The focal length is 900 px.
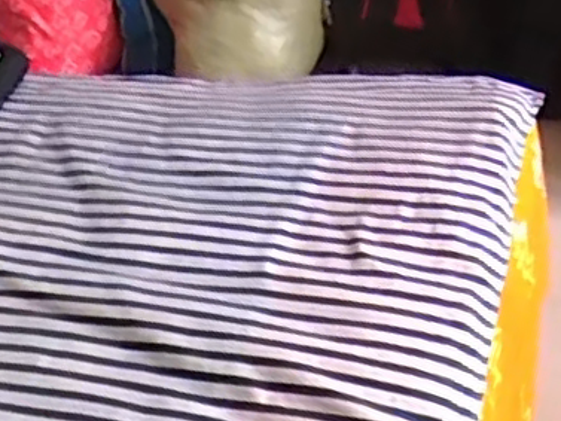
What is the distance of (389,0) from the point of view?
1721 mm

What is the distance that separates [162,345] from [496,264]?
1.001 ft

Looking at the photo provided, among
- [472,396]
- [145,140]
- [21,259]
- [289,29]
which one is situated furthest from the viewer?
[289,29]

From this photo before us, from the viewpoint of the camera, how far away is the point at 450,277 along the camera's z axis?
0.79m

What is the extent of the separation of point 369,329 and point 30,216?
383 millimetres

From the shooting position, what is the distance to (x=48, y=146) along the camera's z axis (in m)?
1.01

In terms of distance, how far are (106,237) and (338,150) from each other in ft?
0.81

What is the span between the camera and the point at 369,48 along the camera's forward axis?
5.975ft

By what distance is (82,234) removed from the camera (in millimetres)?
903

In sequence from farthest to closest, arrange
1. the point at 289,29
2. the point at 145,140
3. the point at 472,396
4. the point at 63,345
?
the point at 289,29 > the point at 145,140 > the point at 63,345 > the point at 472,396

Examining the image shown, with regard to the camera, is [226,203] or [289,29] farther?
[289,29]

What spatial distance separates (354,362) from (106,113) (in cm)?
47.2

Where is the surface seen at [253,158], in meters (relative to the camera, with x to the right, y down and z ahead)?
(-0.028, -0.055, 0.954)

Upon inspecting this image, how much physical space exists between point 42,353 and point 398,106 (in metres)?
0.45

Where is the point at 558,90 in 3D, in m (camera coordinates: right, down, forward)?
(0.543, -0.235, 1.715)

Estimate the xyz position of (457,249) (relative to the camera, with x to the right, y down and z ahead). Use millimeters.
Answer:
(162, 35, 817)

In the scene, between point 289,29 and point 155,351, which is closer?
point 155,351

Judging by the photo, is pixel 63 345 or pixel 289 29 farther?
pixel 289 29

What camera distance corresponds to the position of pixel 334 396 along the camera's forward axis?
0.71 m

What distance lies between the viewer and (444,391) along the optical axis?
712mm

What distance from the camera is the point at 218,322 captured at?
2.568ft

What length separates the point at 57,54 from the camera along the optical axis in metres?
1.86

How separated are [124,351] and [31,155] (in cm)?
32.2
